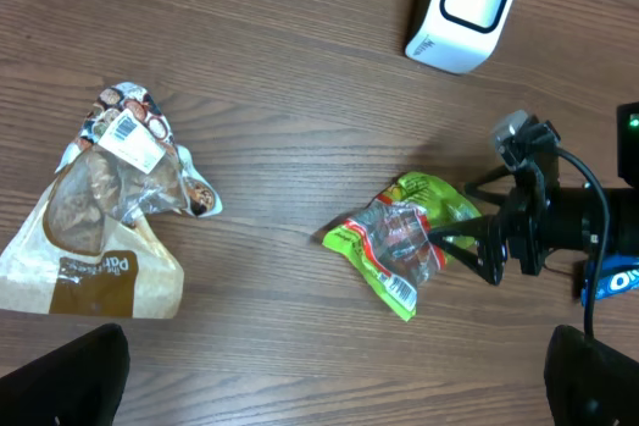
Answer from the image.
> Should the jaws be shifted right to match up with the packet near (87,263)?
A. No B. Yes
A
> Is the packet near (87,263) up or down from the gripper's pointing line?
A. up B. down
B
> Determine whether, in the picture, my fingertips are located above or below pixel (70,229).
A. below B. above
A
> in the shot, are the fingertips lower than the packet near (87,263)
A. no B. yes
B
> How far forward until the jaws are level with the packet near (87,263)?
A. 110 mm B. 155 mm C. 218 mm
C
